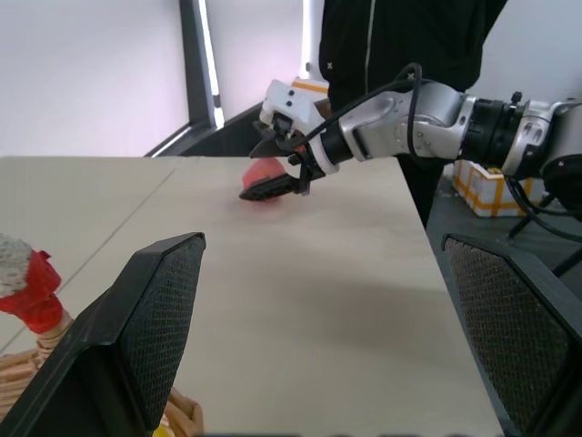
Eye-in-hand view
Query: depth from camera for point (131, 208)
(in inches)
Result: 19.8 inches or so.
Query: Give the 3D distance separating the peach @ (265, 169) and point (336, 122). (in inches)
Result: Best guess: 5.1 inches.
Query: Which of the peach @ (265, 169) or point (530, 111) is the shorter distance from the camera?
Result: Point (530, 111) is in front.
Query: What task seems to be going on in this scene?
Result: A robot arm seems to be grasping or placing a round pinkish-red object on the table.
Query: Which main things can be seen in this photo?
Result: A robot arm, a round pinkish-red object, a pale table, a woven basket, a red and white item, dark gripper fingers, a person in dark clothes and a white and orange box are in view.
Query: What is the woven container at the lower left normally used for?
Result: Holding or carrying items
